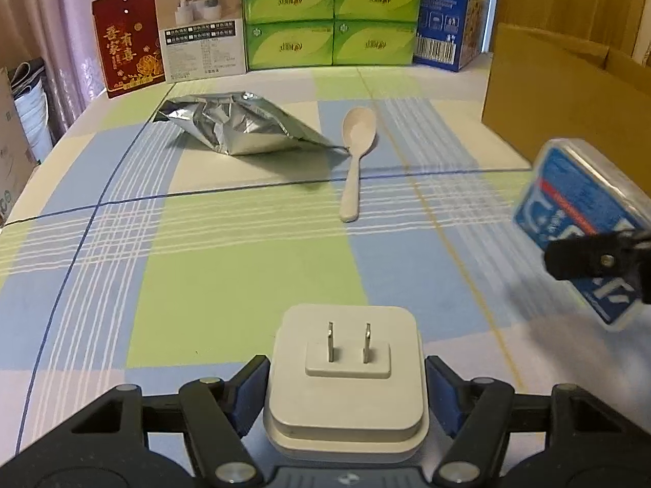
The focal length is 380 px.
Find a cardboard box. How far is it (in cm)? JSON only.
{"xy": [586, 98], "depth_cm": 25.8}
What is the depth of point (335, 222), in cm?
28.5
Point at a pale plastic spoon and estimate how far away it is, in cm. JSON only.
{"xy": [355, 160], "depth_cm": 33.9}
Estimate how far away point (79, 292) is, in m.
0.23
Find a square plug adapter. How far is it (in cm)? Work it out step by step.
Pixel: (345, 380)
Opposite edges: (269, 377), (425, 385)
Size in the image = sqrt((425 - 269)**2 + (385 - 377)**2) = 156 px
Physical size ~ 5.5 cm
Distance = focal length * physical size / size in the image = 380 * 5.5 / 156 = 13.4 cm
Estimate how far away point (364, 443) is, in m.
0.12
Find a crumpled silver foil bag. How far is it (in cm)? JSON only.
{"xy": [248, 124], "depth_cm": 31.1}
